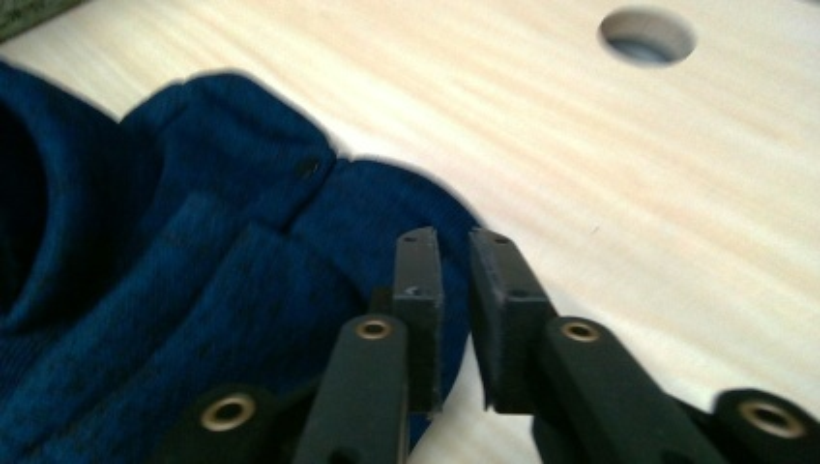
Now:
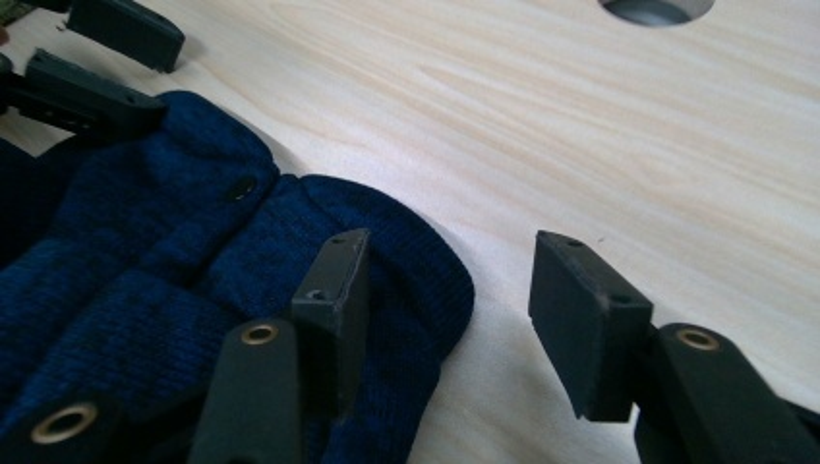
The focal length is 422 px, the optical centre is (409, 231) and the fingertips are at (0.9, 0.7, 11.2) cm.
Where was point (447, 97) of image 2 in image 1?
[475, 107]
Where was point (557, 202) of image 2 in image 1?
[563, 197]
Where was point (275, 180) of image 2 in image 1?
[334, 162]
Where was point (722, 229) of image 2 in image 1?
[686, 229]
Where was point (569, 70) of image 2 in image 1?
[575, 93]
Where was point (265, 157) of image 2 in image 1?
[324, 143]
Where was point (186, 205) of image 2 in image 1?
[267, 176]
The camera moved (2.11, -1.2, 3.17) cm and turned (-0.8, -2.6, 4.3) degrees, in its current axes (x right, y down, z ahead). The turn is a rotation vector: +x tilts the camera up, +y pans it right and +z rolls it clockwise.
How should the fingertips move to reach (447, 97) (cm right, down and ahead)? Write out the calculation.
Match in image 1: (475, 107)
Lens distortion: small
Corrected for the turn = (475, 107) rotated by (0.8, 2.6, -4.3) degrees = (485, 94)
Shift in x = 485 - 447 = 38 px
Pixels from centre = 485 - 409 = 76 px
Depth = (focal length * move right - pixels from centre * move ahead) / shift = (422 * 2.11 - 76 * 3.17) / 38 = (890.42 - 240.92) / 38 = 649.5 / 38 = 17.1 cm
Right of the camera = (x - centre x) * depth / focal length = (447 - 409) * 17.1 / 422 = 1.5 cm
Down from the camera = (y - centre y) * depth / focal length = (97 - 231) * 17.1 / 422 = -5.4 cm
From the fingertips = (right, down, depth) - fingertips = (1.5, -5.4, 17.1) - (0.9, 0.7, 11.2) = (0.6, -6.1, 5.9) cm
Between the fingers? no
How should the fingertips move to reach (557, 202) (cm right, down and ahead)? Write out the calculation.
Match in image 1: (563, 197)
Lens distortion: small
Corrected for the turn = (563, 197) rotated by (0.8, 2.6, -4.3) degrees = (582, 178)
Shift in x = 582 - 557 = 25 px
Pixels from centre = 582 - 409 = 173 px
Depth = (focal length * move right - pixels from centre * move ahead) / shift = (422 * 2.11 - 173 * 3.17) / 25 = (890.42 - 548.41) / 25 = 342.01 / 25 = 13.7 cm
Right of the camera = (x - centre x) * depth / focal length = (557 - 409) * 13.7 / 422 = 4.8 cm
Down from the camera = (y - centre y) * depth / focal length = (202 - 231) * 13.7 / 422 = -0.9 cm
From the fingertips = (right, down, depth) - fingertips = (4.8, -0.9, 13.7) - (0.9, 0.7, 11.2) = (3.9, -1.6, 2.5) cm
Between the fingers? no
